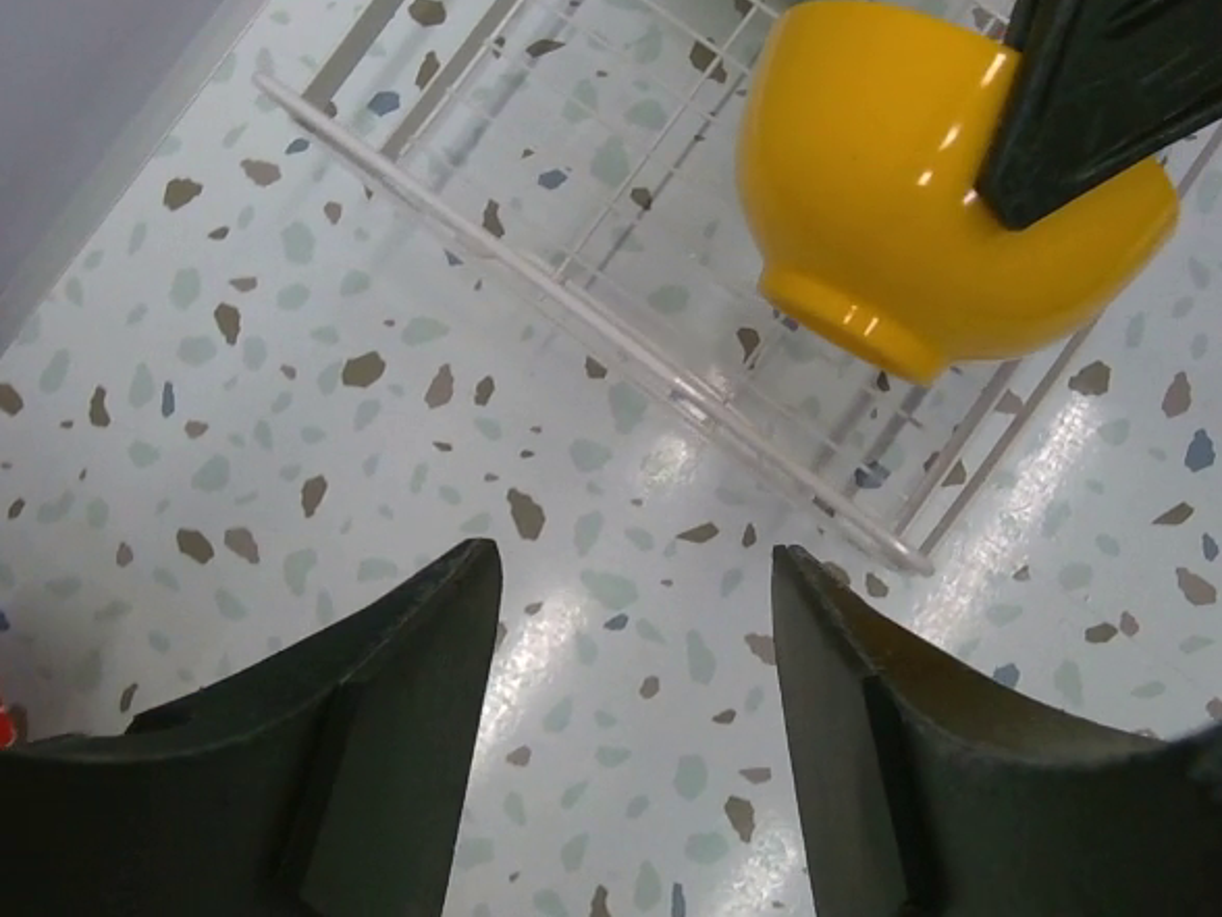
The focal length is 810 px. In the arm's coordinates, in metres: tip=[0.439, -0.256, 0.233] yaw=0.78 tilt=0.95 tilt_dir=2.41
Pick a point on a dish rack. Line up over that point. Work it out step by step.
Dish rack: pixel (562, 142)
Going straight down, the gripper lands at: (691, 529)
Error right in the picture ≈ -0.062 m
Error up in the picture ≈ 0.181 m
Picture right, in the arm's axes = (cos(yaw), sin(yaw)) = (cos(0.78), sin(0.78)) = (0.711, 0.703)
Picture up, in the arm's axes = (-sin(yaw), cos(yaw)) = (-0.703, 0.711)
Move = error right × picture right + error up × picture up = -0.062 × (0.711, 0.703) + 0.181 × (-0.703, 0.711) = (-0.171, 0.085) m
Goal = tip + move = (0.439, -0.256) + (-0.171, 0.085) = (0.268, -0.171) m
Distance to move = √((-0.171)² + 0.085²) = 0.191 m
Already lined up (within 0.02 m)? 0.191 ≥ 0.02, so no
